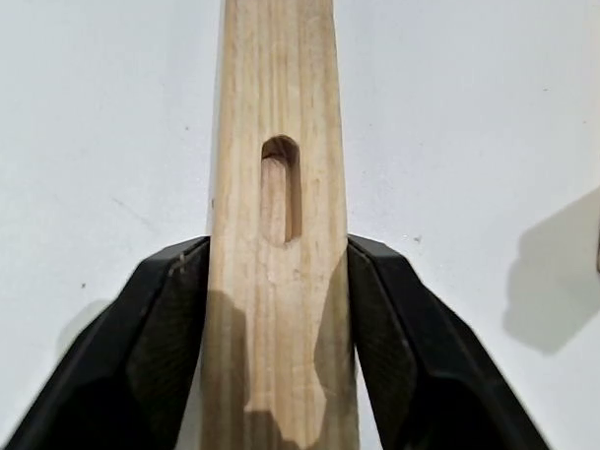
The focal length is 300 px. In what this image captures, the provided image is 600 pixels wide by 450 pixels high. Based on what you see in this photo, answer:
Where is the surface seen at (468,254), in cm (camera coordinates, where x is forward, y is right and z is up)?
(12.2, 6.8, -1.2)

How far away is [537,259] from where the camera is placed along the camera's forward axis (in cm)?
12.5

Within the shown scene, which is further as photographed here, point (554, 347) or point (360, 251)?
point (554, 347)

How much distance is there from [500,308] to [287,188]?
0.094 meters

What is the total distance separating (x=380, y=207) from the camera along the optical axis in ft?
0.383

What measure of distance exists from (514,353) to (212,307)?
0.378ft

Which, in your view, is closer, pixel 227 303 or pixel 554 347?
pixel 227 303

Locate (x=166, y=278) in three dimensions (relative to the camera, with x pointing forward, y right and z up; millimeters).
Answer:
(65, -29, -12)

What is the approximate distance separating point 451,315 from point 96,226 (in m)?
0.111

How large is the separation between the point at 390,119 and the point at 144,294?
114 mm

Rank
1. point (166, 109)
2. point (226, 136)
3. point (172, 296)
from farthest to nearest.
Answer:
point (166, 109), point (226, 136), point (172, 296)

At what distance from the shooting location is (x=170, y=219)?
107mm

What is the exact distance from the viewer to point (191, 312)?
75mm

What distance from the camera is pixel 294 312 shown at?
77mm

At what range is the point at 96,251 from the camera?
0.329 ft

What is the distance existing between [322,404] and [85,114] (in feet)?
0.415

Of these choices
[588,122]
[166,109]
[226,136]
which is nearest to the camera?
[226,136]

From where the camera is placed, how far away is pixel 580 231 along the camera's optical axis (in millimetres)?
135

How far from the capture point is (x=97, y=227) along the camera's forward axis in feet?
0.334

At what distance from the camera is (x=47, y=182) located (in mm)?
102

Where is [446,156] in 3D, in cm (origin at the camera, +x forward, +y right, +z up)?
(13.0, 6.2, 2.9)

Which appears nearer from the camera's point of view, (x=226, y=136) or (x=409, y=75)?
(x=226, y=136)

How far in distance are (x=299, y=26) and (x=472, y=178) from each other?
0.091 metres
